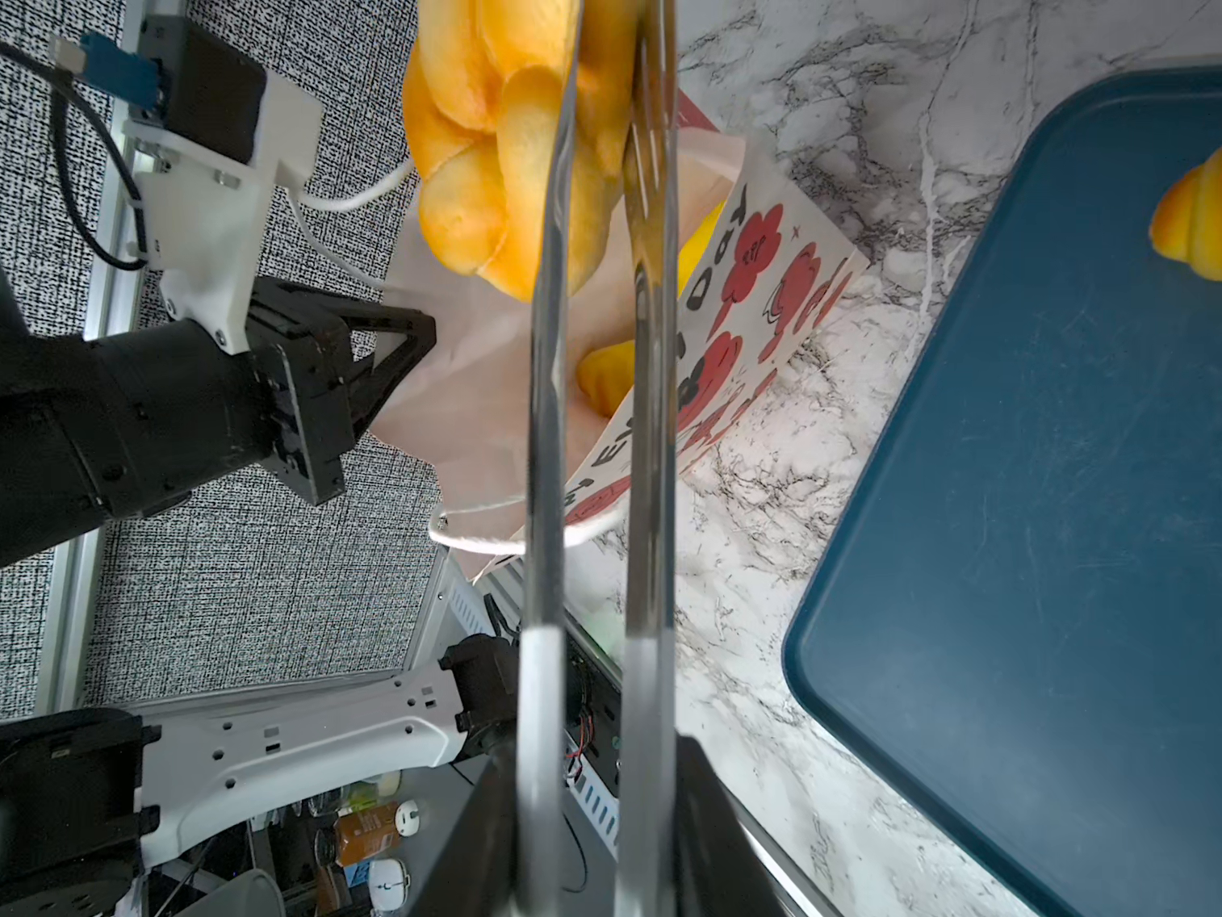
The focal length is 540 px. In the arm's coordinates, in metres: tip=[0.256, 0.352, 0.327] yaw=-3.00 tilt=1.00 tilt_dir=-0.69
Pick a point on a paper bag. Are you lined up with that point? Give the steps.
Paper bag: at (749, 278)
Spot straight below the gripper: (990, 657)
Offset right in the picture ≈ -0.040 m
Offset up in the picture ≈ 0.162 m
Picture right, in the arm's axes = (cos(yaw), sin(yaw)) = (cos(-3.00), sin(-3.00)) = (-0.990, -0.141)
Picture up, in the arm's axes = (-sin(yaw), cos(yaw)) = (0.141, -0.990)
Move = offset right × picture right + offset up × picture up = -0.040 × (-0.990, -0.141) + 0.162 × (0.141, -0.990) = (0.062, -0.155) m
Target = tip + move = (0.256, 0.352) + (0.062, -0.155) = (0.318, 0.197) m
Length of the move = √(0.062² + (-0.155)²) = 0.167 m
Lined up (within 0.02 m)? 0.167 ≥ 0.02, so no
